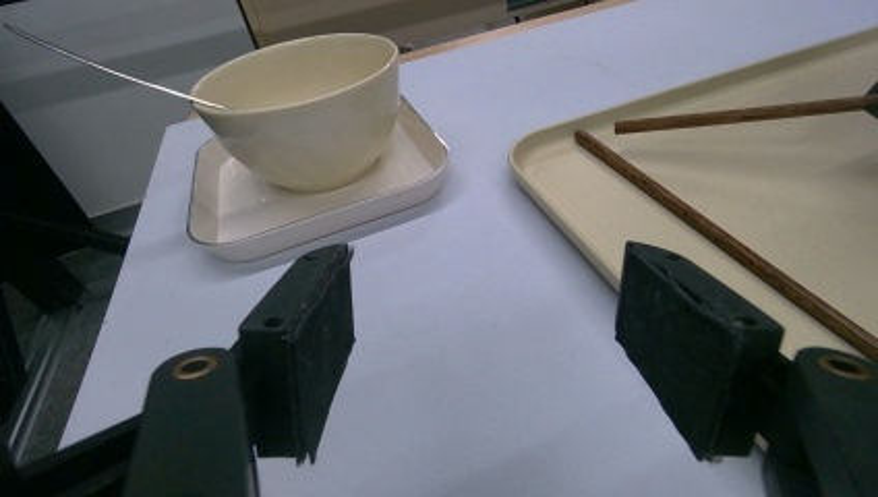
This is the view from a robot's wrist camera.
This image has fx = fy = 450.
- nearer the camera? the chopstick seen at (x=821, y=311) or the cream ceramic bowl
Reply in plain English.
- Looks like the chopstick.
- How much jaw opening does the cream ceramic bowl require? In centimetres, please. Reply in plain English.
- Around 10.1cm, I'd say.
